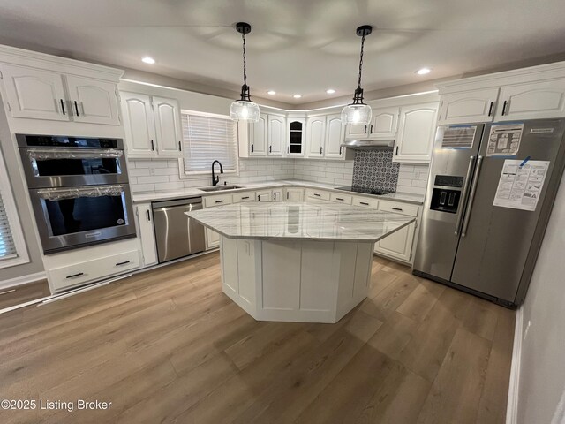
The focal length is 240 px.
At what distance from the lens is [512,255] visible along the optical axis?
2.34m

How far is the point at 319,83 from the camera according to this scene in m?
3.50

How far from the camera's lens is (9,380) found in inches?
62.1

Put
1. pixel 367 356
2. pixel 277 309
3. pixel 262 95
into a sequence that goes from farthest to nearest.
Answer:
pixel 262 95
pixel 277 309
pixel 367 356

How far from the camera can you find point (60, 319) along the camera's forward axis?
215 centimetres

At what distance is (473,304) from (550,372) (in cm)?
169

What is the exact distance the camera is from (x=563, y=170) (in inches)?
80.7

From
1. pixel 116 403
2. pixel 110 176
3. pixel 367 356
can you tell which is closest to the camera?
pixel 116 403

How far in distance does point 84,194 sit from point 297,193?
3106 millimetres

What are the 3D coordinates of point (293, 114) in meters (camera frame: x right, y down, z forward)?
(0.21, -1.88, 4.54)

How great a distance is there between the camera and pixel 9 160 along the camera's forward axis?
245 centimetres

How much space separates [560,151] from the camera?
204 cm

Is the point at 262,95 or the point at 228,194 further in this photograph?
the point at 262,95

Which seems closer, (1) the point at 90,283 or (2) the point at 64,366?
(2) the point at 64,366

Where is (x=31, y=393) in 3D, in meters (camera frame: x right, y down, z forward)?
(-1.59, 1.15, 1.49)

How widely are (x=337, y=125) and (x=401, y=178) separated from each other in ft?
4.52

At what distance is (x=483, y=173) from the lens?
7.89ft

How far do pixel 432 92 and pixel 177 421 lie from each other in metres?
4.01

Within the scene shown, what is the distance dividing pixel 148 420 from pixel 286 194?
360 cm

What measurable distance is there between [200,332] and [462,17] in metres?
3.19

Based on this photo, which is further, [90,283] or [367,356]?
[90,283]

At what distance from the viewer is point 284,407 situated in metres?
1.43

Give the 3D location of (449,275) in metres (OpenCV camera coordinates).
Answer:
(1.95, 0.74, 2.75)
